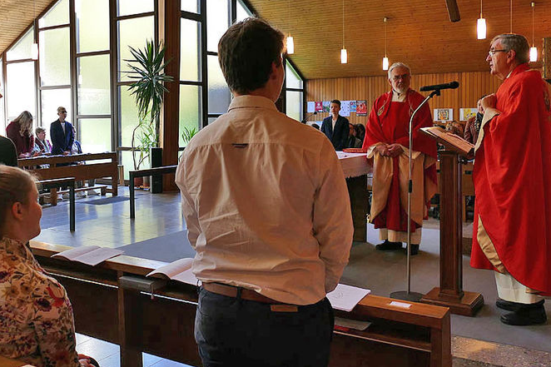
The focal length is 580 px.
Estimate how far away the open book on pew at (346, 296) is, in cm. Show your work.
Edge pixels: (326, 297), (370, 291)
Actual size across the line of sight: about 12.9 cm
Size in the image = sqrt((370 - 326)^2 + (297 - 291)^2) = 44 px
Distance from the camera = focal length * actual size / size in the image = 580 * 12.9 / 44 = 170.0 cm
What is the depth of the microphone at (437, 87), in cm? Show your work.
Edge pixels: (420, 91), (459, 84)
Actual size across the line of sight: about 20.5 cm
Size in the image = sqrt((459 - 420)^2 + (91 - 84)^2) = 40 px
Distance from the camera = focal length * actual size / size in the image = 580 * 20.5 / 40 = 297.2 cm
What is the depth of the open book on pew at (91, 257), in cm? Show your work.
Edge pixels: (51, 256), (118, 255)
Actual size across the line of sight: about 26.6 cm
Size in the image = sqrt((118 - 51)^2 + (256 - 255)^2) = 67 px
Distance from the camera = focal length * actual size / size in the image = 580 * 26.6 / 67 = 230.3 cm
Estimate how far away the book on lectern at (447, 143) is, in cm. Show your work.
Edge pixels: (420, 128), (473, 153)
Actual size across the line of sight: about 29.8 cm
Size in the image = sqrt((473 - 420)^2 + (153 - 128)^2) = 59 px
Distance from the camera = focal length * actual size / size in the image = 580 * 29.8 / 59 = 292.9 cm
